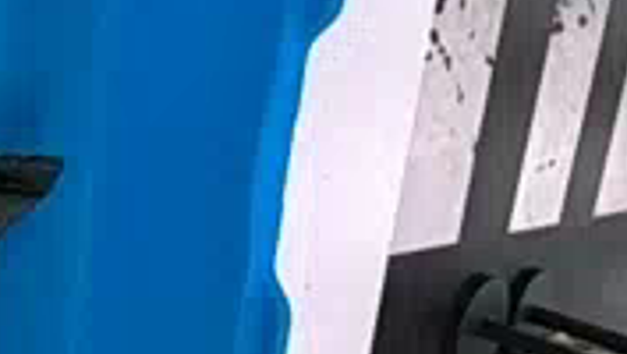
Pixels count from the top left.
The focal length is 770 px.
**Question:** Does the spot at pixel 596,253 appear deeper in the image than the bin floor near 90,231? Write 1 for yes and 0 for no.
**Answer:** 1

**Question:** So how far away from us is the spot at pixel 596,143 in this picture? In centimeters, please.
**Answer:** 288 cm.

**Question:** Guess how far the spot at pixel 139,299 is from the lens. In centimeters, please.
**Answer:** 25 cm.

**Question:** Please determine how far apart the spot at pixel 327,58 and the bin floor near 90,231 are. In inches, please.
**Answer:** 5 in.

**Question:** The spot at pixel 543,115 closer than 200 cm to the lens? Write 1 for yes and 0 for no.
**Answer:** 0

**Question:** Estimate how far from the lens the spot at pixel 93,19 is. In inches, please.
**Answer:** 9 in.

